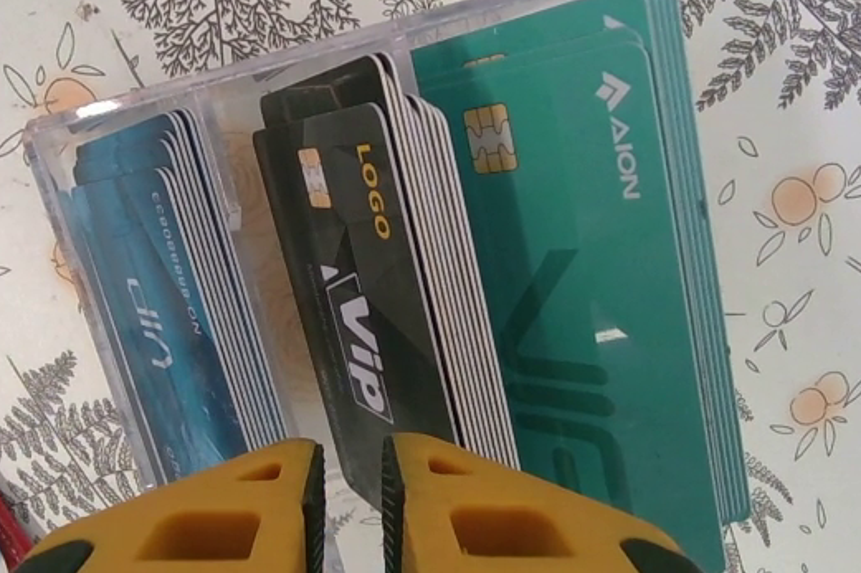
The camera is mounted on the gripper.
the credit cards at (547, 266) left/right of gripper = Right
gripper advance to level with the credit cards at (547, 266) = 1 in
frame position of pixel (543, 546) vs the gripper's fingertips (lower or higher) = Lower
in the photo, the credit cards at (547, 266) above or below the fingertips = Above
